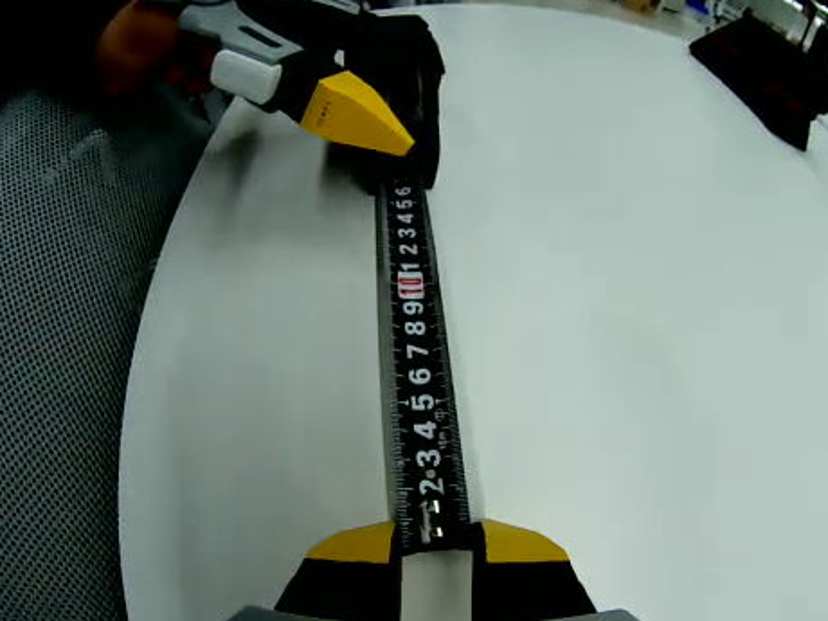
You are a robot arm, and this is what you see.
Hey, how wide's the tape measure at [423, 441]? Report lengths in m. Approximately 0.025 metres.
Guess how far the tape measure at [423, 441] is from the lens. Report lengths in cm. Approximately 11.9 centimetres.
